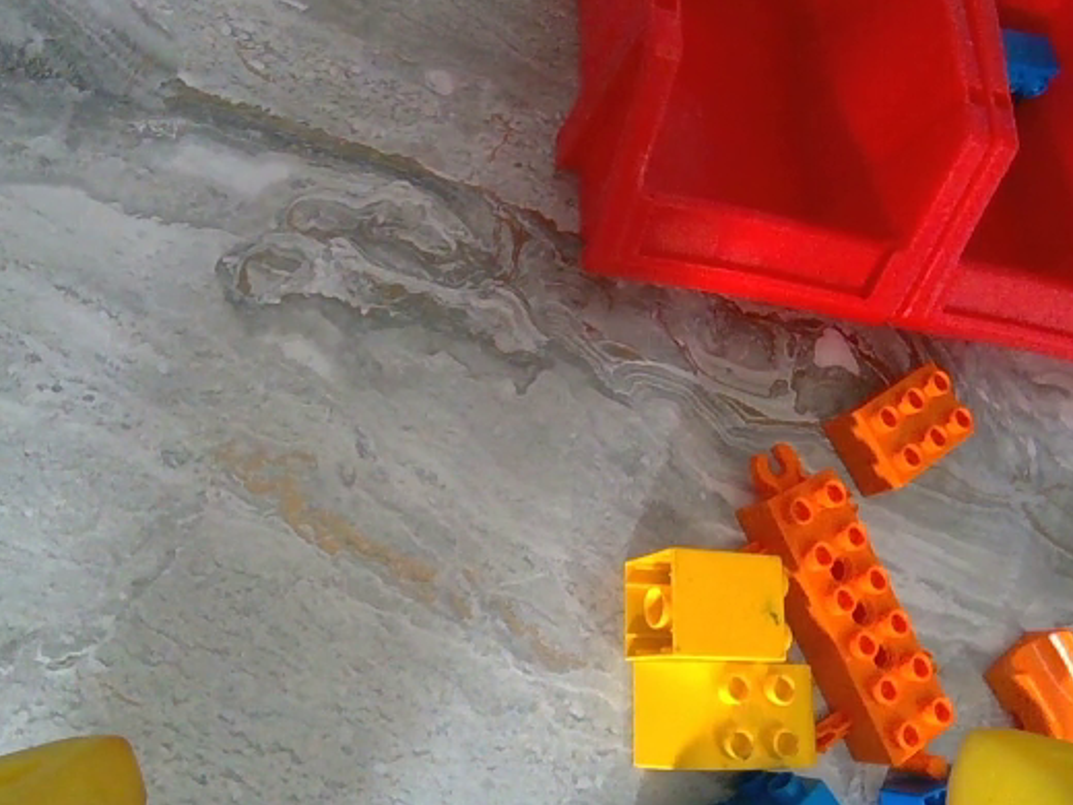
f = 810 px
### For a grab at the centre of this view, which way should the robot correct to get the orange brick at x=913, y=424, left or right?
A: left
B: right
B

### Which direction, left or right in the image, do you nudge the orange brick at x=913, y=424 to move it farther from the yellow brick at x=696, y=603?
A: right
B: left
A

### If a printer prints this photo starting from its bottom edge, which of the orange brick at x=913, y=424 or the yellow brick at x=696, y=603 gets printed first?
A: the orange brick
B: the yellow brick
B

